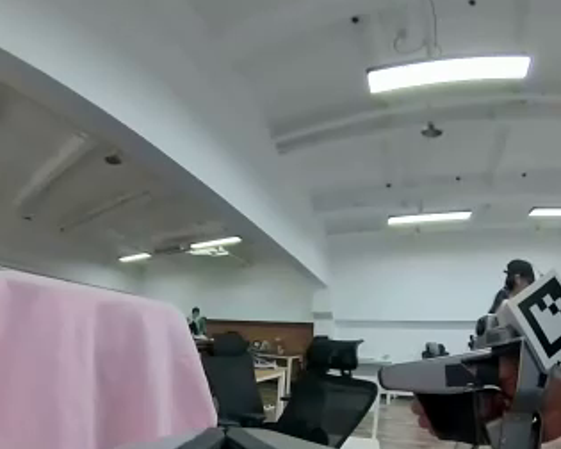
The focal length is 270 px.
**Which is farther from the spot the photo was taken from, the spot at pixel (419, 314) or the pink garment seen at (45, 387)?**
the spot at pixel (419, 314)

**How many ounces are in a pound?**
There are 16 ounces in a pound.

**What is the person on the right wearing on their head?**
The person on the right is wearing a dark cap on their head.

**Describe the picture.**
A tilted view of a large white-ceilinged room shows pink fabric on the left, black office chairs in the middle, and a gray device with a black-and-white marker on the right, with people in the background.

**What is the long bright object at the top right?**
It is a ceiling light.

